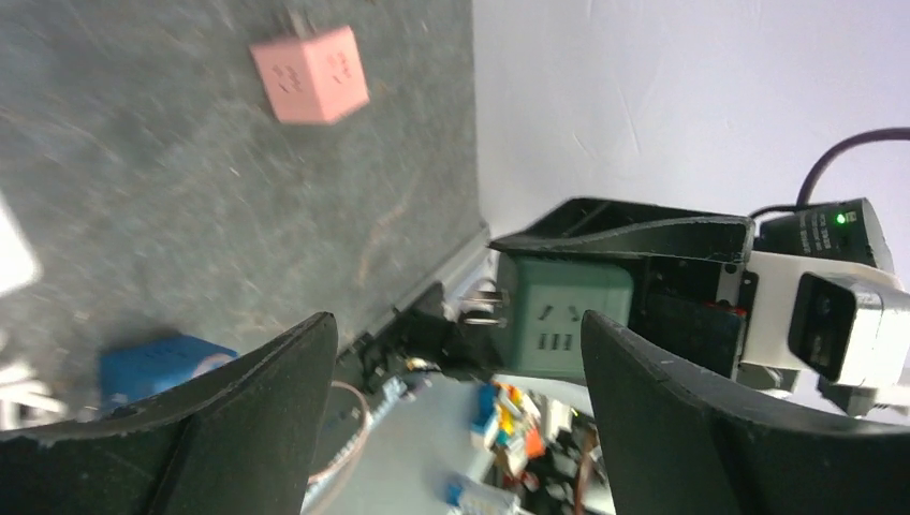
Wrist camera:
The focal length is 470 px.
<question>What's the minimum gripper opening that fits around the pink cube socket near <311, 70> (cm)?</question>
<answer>7.8cm</answer>
